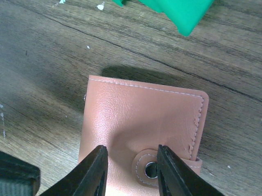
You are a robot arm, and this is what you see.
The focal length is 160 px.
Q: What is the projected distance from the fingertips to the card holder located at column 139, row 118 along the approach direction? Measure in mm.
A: 11 mm
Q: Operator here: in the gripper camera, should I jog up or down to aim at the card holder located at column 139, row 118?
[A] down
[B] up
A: [B]
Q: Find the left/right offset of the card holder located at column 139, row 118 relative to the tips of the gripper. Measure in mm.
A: 4 mm to the right
